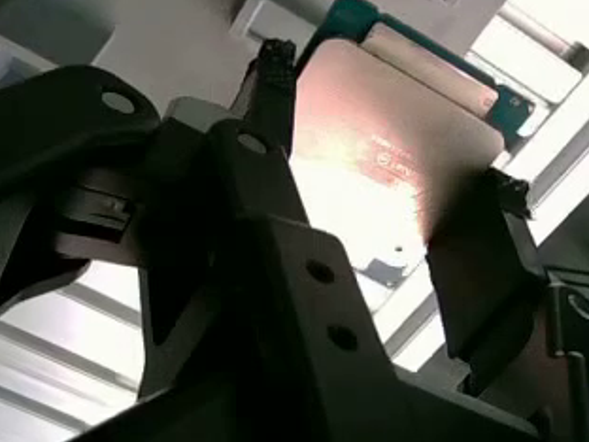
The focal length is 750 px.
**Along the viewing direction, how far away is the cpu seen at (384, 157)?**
146 mm

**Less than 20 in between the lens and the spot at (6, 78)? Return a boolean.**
true

